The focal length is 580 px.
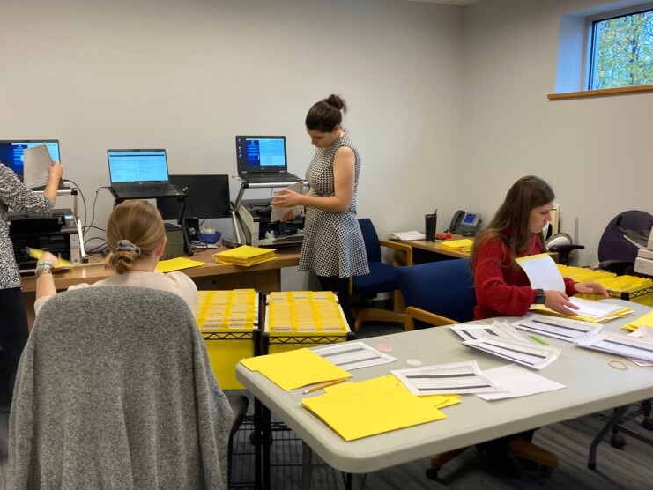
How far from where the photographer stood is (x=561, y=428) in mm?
2868

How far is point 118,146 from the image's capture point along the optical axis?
3750 mm

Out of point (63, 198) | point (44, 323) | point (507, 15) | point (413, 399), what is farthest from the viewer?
point (507, 15)

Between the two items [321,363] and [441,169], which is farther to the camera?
[441,169]

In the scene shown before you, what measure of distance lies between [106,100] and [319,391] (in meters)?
2.90

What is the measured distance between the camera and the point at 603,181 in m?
3.93

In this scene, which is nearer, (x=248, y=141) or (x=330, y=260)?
(x=330, y=260)

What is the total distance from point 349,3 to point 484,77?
1256 mm

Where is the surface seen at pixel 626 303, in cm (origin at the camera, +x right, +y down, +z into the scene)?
(119, 23, 237)

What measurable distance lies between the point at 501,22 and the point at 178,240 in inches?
119

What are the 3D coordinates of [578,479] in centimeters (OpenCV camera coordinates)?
(104, 97, 243)

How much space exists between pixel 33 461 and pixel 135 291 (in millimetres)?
498

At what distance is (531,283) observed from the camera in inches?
84.9

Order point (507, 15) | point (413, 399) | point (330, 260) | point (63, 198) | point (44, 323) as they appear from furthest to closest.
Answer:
point (507, 15)
point (63, 198)
point (330, 260)
point (413, 399)
point (44, 323)

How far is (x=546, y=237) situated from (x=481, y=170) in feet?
3.23

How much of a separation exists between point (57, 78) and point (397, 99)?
8.32 ft

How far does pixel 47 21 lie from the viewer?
137 inches

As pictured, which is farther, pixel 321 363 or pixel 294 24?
pixel 294 24

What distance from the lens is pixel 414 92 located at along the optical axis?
15.7ft

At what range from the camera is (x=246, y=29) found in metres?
4.05

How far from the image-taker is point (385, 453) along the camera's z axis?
1.21 metres

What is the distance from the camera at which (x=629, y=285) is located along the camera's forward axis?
2752mm

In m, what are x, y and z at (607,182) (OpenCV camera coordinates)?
(1.84, -0.41, 3.90)
